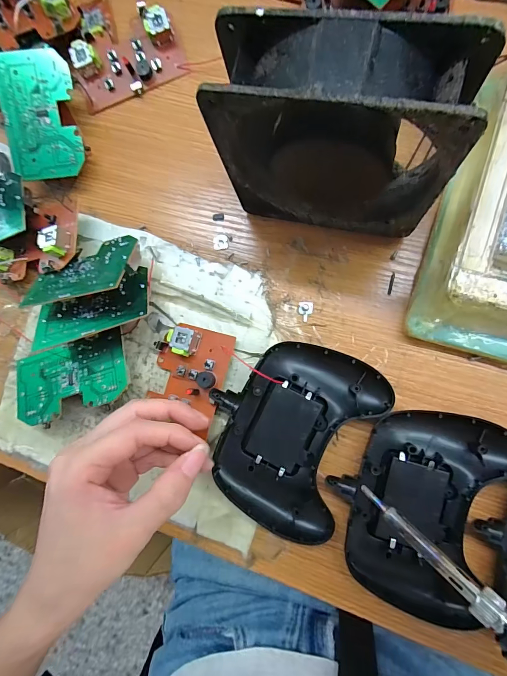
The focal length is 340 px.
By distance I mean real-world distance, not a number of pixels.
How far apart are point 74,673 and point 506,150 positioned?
1484 mm

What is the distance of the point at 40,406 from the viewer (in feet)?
0.828

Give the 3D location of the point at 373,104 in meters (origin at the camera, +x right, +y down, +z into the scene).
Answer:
(0.046, -0.090, 0.135)

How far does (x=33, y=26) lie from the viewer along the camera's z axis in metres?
0.274

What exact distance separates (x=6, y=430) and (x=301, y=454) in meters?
0.237

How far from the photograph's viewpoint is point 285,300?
255mm

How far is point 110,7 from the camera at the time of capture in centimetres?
30.1

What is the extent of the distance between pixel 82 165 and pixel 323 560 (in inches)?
13.73

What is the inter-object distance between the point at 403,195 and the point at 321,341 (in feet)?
0.352

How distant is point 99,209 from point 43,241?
0.055 m

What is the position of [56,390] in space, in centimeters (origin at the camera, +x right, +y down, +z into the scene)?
(-14.7, 3.9, 25.4)

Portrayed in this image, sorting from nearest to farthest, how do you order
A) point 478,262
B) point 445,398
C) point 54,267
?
point 478,262
point 445,398
point 54,267

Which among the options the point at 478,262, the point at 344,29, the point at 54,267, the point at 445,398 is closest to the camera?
the point at 344,29

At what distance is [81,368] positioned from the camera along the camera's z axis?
0.255 m

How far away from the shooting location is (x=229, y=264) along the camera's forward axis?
26.2 centimetres

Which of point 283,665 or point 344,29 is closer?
point 344,29

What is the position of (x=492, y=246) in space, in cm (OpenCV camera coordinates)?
(13.6, -5.2, 20.0)

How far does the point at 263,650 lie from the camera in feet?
0.864

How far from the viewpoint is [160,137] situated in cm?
28.8

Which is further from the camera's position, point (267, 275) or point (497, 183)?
point (267, 275)

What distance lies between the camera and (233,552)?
244 millimetres

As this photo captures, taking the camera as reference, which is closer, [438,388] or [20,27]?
[438,388]

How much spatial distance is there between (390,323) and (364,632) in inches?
9.42
